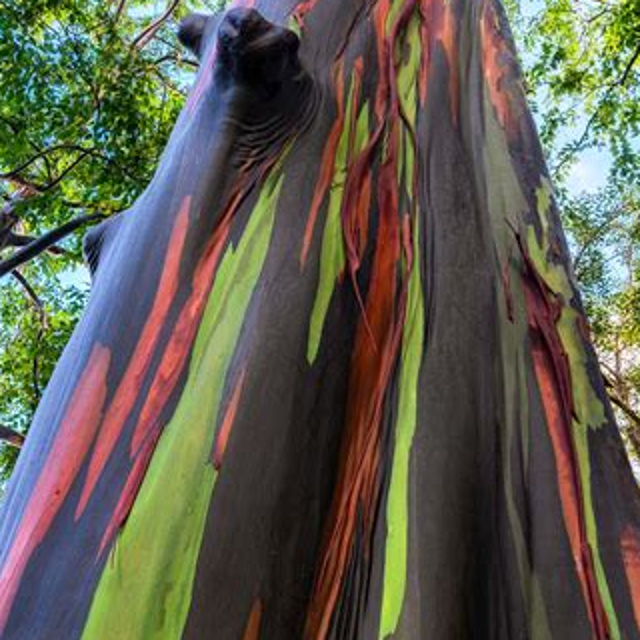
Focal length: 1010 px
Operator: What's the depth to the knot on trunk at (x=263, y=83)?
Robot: 2.12 m
